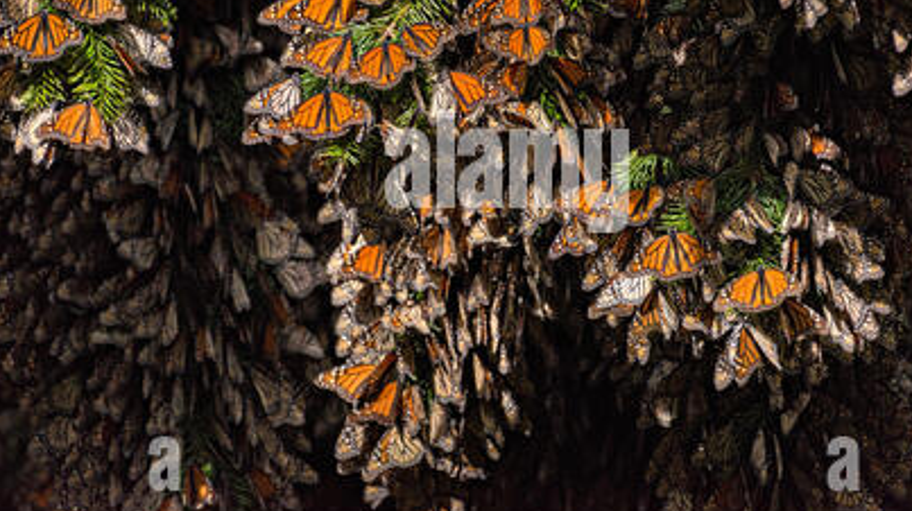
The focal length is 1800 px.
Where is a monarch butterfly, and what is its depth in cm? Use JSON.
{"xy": [756, 292], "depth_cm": 197.4}
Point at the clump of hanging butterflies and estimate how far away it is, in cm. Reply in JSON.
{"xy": [741, 263], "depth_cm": 203.2}
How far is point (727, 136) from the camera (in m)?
2.112
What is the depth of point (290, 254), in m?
2.433
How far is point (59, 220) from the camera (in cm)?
254.8
